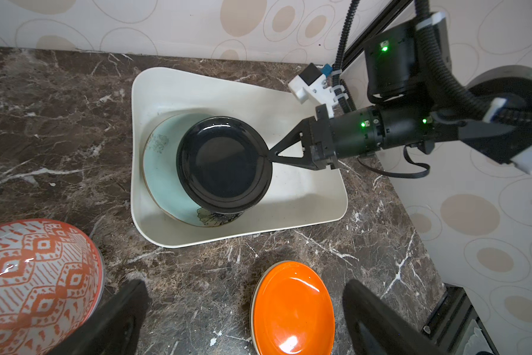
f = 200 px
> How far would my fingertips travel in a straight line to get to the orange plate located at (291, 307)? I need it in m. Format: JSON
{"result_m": 0.293}
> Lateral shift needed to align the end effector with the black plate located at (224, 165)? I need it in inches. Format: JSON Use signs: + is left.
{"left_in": 1.1}
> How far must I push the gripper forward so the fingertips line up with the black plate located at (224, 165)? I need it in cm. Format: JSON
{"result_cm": 23.2}
